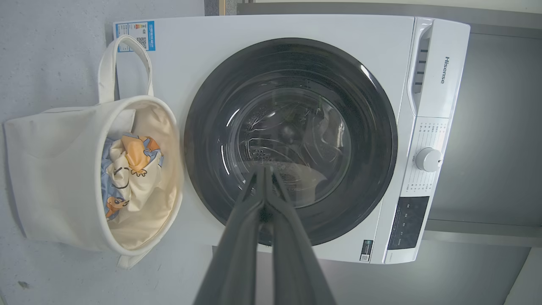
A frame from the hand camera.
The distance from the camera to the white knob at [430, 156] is 47 cm.
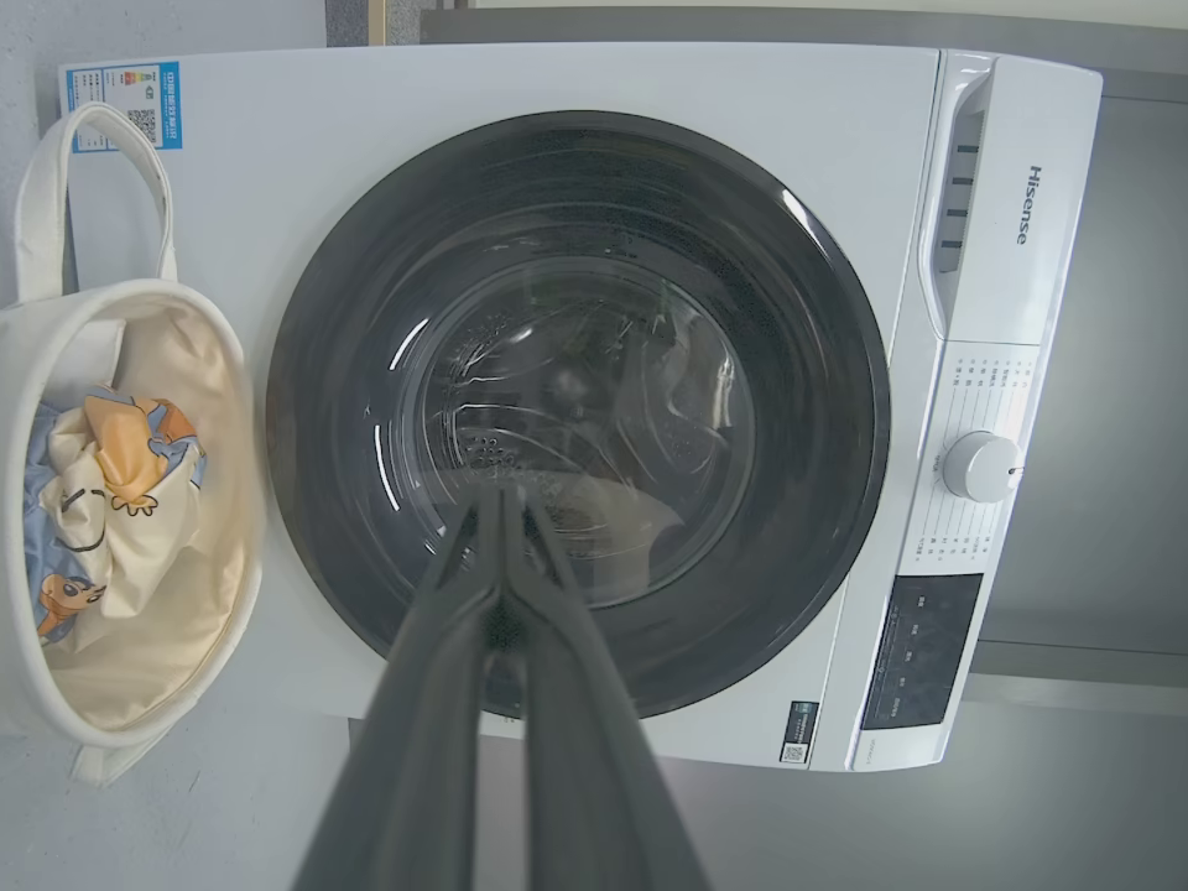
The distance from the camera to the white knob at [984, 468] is 47 cm.
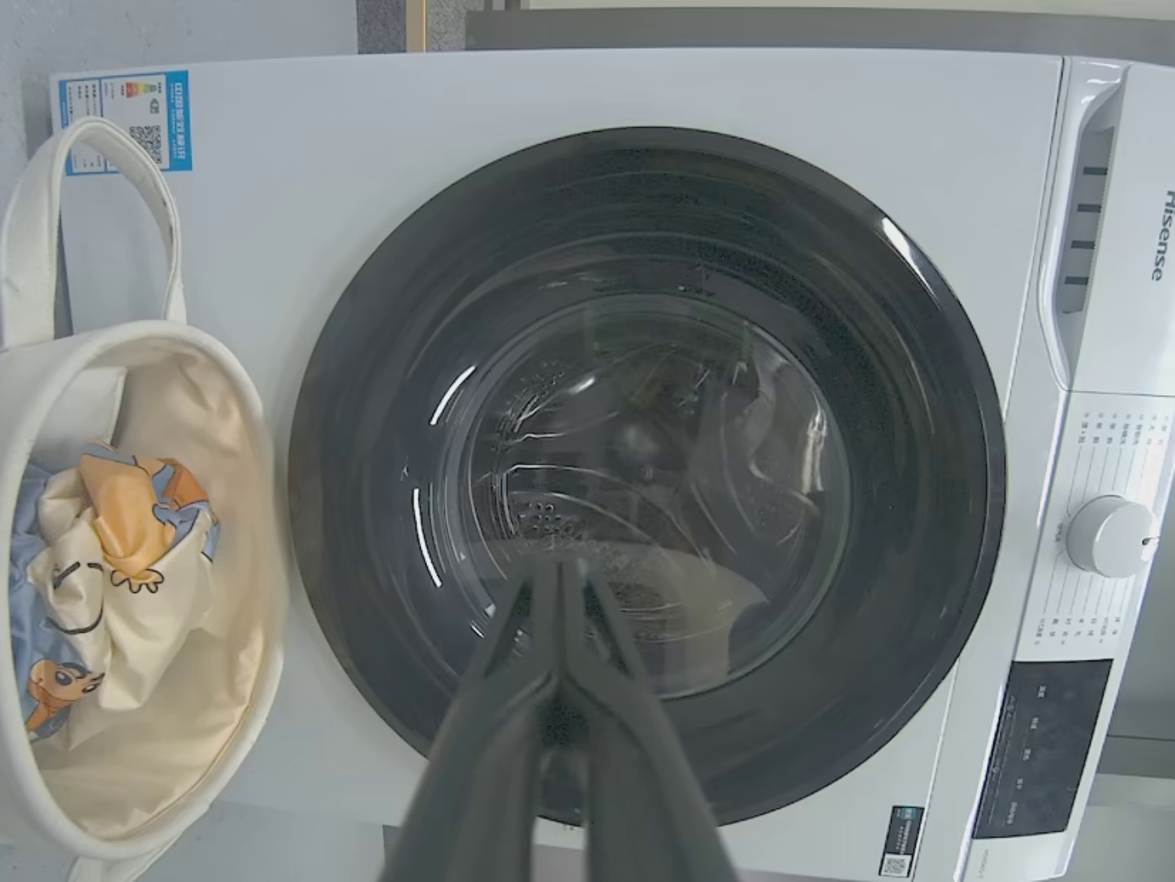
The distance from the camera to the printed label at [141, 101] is 49 cm.
